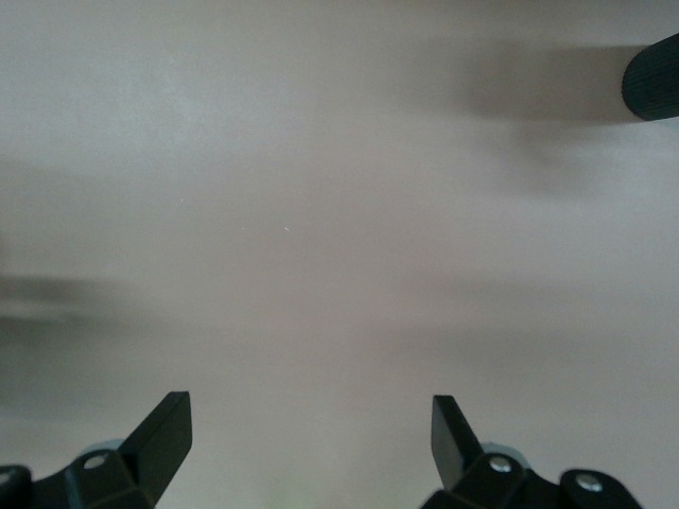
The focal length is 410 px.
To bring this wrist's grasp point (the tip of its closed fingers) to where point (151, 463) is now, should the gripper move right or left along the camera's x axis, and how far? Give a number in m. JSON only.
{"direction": "left", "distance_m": 0.045}

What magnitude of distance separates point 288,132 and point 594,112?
407 millimetres

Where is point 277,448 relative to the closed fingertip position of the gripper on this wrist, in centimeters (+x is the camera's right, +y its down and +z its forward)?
(-9.1, 24.1, 47.6)

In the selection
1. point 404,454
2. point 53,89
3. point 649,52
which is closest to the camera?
point 649,52

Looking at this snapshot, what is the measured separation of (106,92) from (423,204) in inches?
17.64

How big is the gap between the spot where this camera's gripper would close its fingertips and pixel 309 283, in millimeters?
426

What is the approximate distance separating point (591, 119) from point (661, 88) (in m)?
0.090

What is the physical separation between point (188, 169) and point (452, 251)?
38.2 centimetres

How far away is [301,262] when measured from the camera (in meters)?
0.582

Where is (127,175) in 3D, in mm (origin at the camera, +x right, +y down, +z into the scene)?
(-294, -111, 559)

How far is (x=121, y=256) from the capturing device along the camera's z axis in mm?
581

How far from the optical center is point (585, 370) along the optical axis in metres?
0.609

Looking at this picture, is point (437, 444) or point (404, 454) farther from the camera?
point (404, 454)

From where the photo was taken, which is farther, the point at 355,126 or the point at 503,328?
the point at 503,328

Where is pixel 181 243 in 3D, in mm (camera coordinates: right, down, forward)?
(-226, -18, 577)

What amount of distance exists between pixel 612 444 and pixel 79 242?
85.4 centimetres

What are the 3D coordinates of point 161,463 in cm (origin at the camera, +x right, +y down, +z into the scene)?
(-5.6, 6.5, 12.7)

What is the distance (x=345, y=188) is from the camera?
1.840ft

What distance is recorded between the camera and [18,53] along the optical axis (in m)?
0.529

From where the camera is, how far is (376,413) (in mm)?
627

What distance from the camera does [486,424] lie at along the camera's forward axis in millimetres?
628

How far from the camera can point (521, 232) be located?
57.1cm

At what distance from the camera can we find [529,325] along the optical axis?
23.49 inches

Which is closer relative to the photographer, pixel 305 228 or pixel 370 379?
pixel 305 228

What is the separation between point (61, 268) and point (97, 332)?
4.14 inches

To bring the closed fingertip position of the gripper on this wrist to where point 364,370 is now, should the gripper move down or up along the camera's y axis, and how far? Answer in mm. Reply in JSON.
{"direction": "down", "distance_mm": 111}

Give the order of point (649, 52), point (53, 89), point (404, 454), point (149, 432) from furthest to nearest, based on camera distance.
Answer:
point (404, 454) > point (53, 89) > point (649, 52) > point (149, 432)
